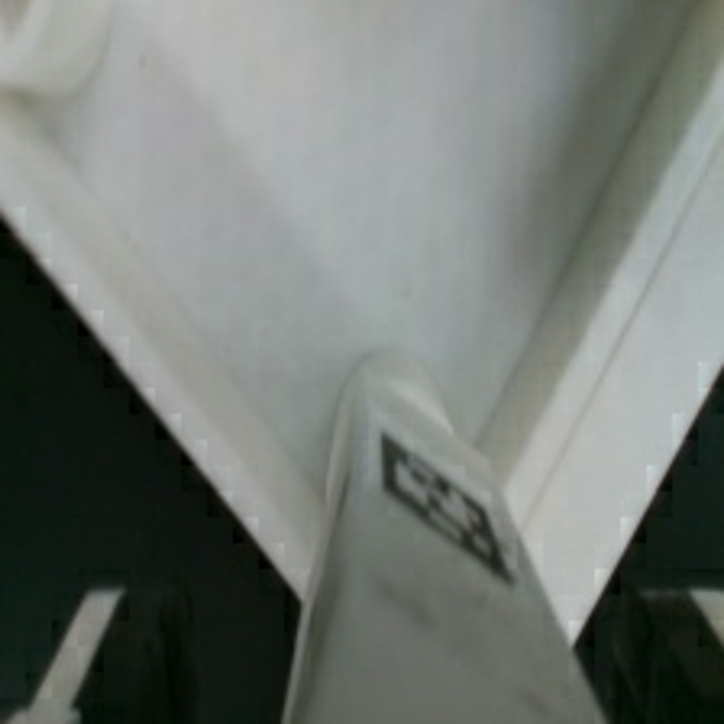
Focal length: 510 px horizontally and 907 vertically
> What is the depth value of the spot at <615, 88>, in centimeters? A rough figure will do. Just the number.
14
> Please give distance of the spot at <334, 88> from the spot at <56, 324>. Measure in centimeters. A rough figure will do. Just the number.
9
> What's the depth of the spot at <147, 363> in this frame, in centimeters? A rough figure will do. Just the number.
12
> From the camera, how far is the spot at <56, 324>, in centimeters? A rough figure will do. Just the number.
14
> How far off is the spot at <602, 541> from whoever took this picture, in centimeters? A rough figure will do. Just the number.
12
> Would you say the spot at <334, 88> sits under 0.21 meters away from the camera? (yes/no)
yes
